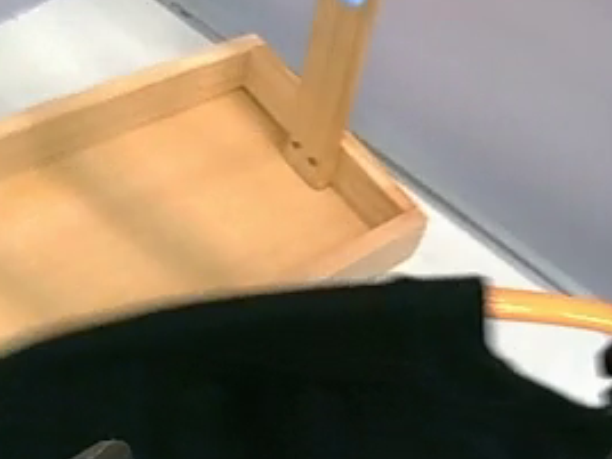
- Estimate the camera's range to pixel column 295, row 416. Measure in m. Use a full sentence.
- From the viewpoint of this photo, pixel column 295, row 416 is 0.30 metres away.
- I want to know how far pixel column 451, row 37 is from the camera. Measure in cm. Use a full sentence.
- The distance between the lens and pixel column 451, row 37 is 79 centimetres.
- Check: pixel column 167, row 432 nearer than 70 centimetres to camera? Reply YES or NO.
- YES
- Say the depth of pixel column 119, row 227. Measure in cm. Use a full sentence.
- Measured from the camera, pixel column 119, row 227 is 71 centimetres away.
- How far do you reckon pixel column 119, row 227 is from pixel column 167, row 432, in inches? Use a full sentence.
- Measured point to point, pixel column 119, row 227 and pixel column 167, row 432 are 17 inches apart.
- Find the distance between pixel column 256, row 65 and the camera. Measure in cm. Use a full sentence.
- The estimated depth of pixel column 256, row 65 from the camera is 81 centimetres.
